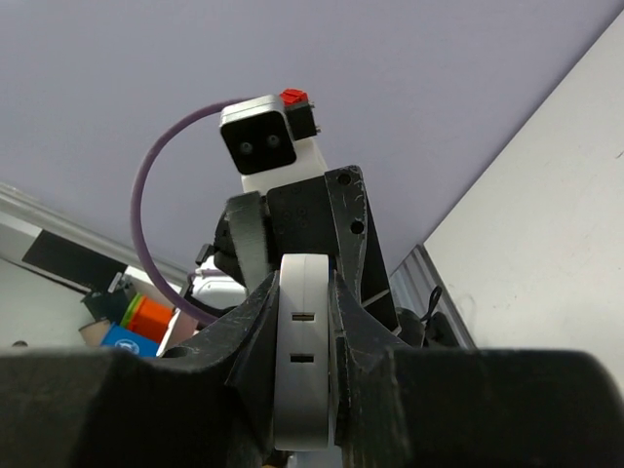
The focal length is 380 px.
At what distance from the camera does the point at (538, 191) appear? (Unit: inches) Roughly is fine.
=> Maybe 23 in.
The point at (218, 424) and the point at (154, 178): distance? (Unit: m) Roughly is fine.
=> They're about 0.78 m apart.
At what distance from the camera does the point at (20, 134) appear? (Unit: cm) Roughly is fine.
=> About 72 cm from the camera.
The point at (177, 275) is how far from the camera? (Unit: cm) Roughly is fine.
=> Looks like 89 cm.
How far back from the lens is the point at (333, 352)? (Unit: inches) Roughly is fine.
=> About 4 in from the camera.
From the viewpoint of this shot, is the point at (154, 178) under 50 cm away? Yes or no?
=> no
